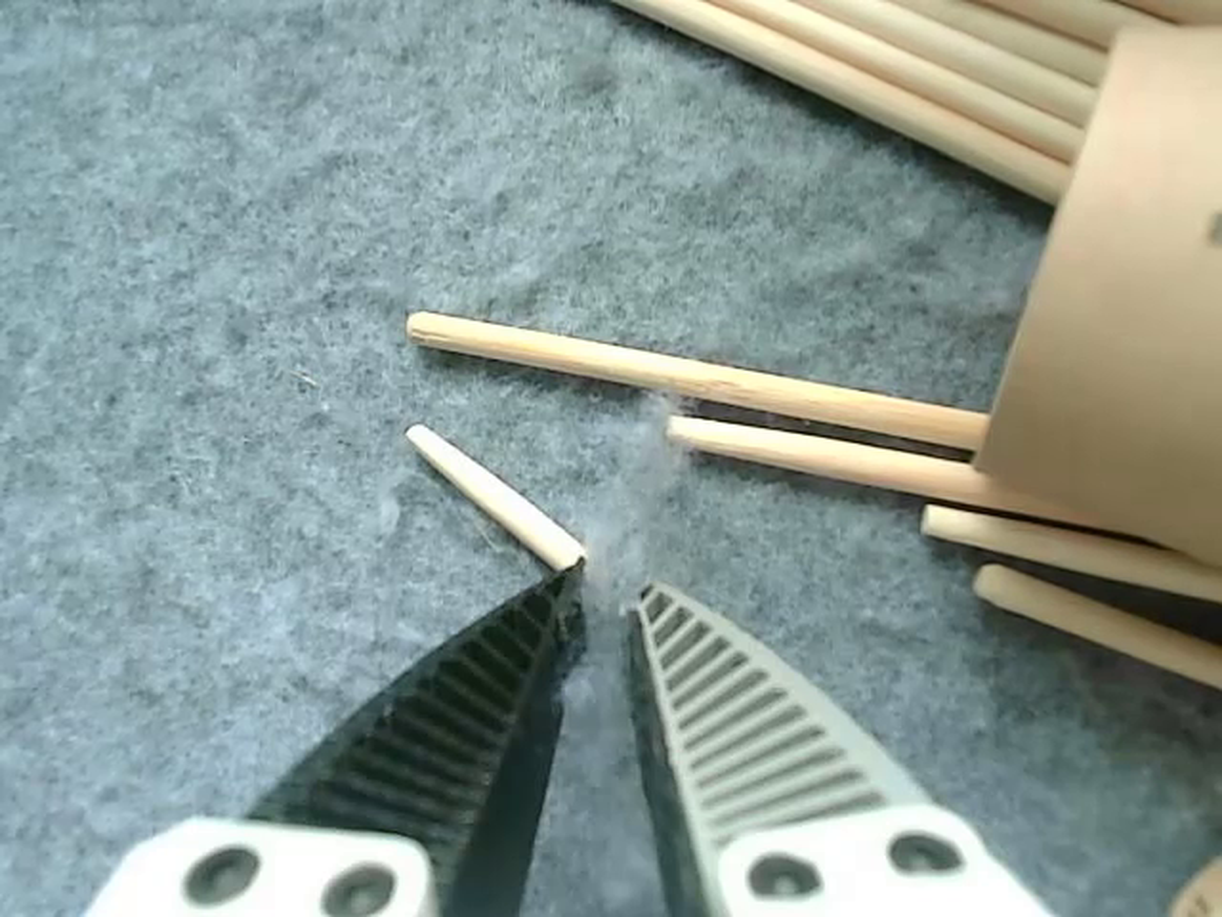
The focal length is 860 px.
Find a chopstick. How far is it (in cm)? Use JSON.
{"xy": [493, 493], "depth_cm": 14.4}
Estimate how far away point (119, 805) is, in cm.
15.4
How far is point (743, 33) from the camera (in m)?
0.142
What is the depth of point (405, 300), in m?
0.153
